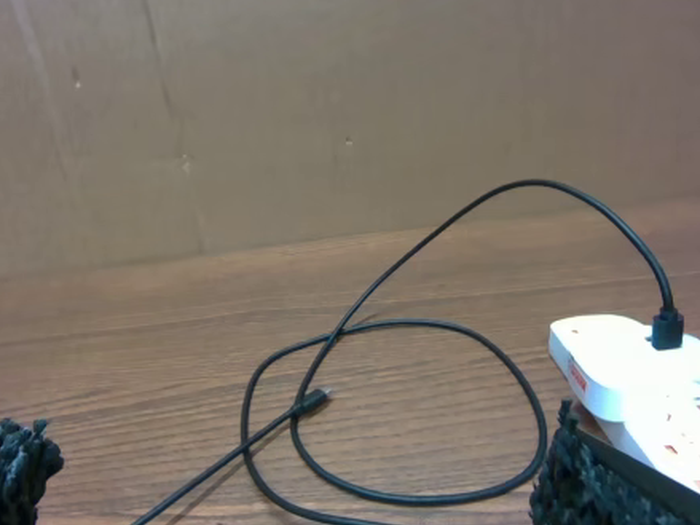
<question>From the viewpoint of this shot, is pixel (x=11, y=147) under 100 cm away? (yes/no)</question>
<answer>yes</answer>
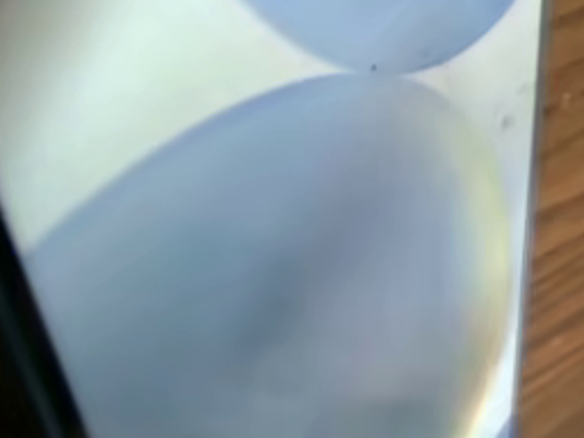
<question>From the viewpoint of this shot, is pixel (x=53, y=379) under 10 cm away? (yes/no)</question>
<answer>yes</answer>
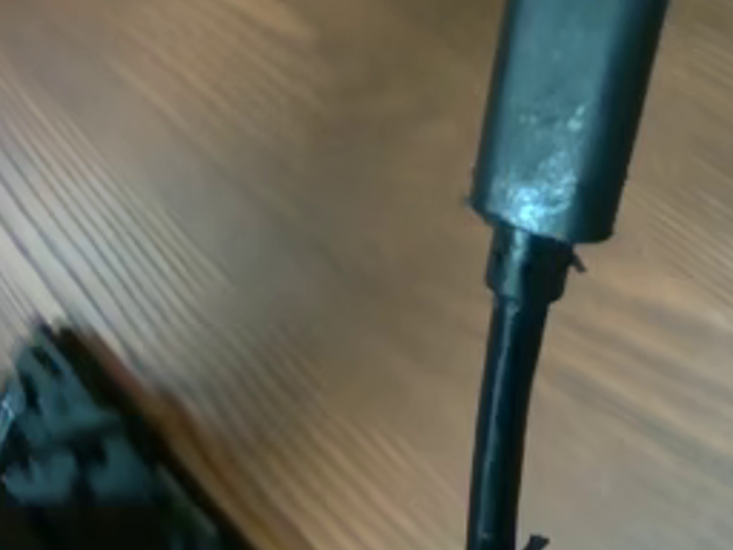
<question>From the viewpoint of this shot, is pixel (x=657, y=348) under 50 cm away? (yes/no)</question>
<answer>yes</answer>
